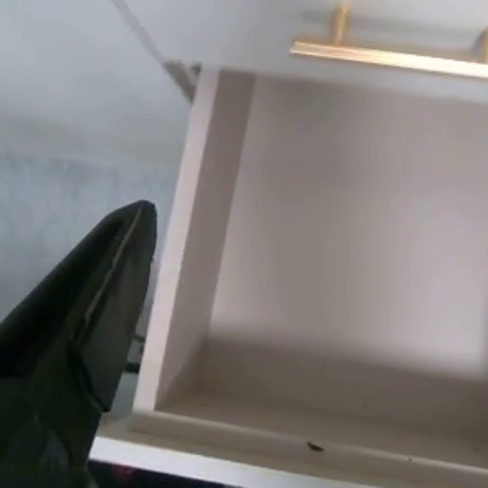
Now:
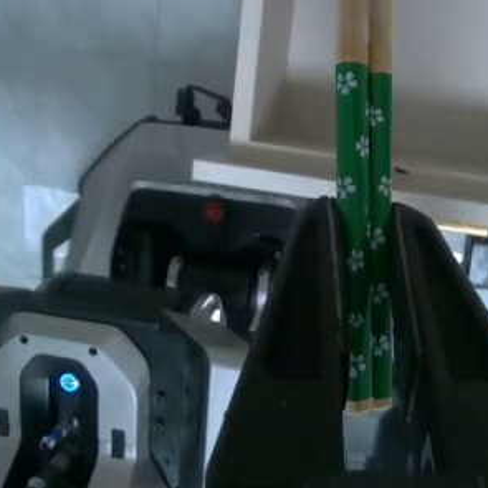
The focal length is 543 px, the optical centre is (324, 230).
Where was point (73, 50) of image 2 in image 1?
[9, 283]
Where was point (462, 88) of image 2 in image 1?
[384, 346]
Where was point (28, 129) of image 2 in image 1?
out of view
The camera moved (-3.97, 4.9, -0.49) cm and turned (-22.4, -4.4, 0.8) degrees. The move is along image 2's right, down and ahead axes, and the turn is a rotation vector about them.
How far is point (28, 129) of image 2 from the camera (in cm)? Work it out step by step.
Match in image 1: out of view, so can't triangulate
Estimated depth ≈ 110.2 cm
